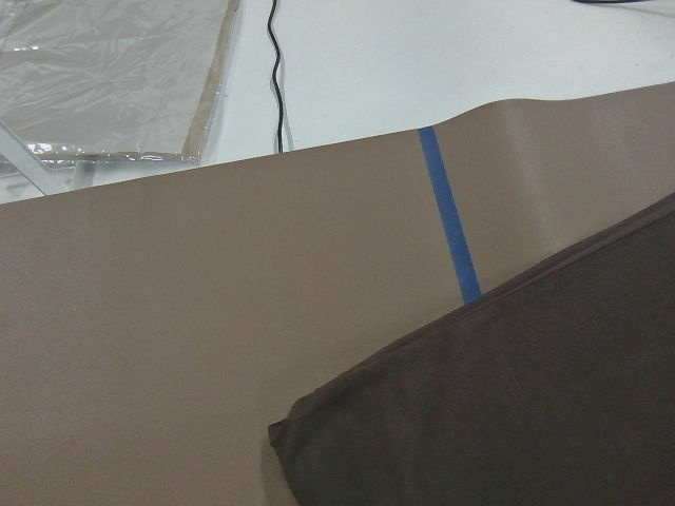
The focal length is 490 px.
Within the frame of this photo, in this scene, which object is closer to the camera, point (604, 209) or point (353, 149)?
point (604, 209)

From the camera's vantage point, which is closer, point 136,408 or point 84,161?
point 136,408

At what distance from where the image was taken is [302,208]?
0.309 m

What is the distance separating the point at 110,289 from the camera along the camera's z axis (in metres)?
0.300

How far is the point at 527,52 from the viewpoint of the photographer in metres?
0.493

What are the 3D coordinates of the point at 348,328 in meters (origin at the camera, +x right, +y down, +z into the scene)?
(0.006, 0.040, 0.269)

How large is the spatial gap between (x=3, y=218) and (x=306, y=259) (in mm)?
218

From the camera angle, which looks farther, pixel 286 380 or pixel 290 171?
pixel 290 171

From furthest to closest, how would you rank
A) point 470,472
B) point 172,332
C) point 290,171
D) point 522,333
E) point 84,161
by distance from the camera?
point 84,161 → point 290,171 → point 172,332 → point 522,333 → point 470,472

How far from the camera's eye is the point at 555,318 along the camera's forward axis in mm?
256

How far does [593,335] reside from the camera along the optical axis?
0.249 metres

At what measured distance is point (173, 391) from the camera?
0.265 meters

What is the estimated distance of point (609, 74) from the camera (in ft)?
1.531

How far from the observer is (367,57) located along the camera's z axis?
0.515 m

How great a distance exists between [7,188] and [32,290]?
24.1cm

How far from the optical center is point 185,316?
11.22 inches

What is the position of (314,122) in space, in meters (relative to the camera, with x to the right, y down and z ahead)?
(-0.023, -0.130, 0.480)

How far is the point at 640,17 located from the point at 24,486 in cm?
64.3

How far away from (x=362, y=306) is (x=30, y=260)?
0.719ft

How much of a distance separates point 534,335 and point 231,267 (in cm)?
17.4

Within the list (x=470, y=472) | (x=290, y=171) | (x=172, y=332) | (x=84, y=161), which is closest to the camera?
(x=470, y=472)

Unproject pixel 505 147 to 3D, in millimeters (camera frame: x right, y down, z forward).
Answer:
(105, -69, 309)

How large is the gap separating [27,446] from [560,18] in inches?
23.08
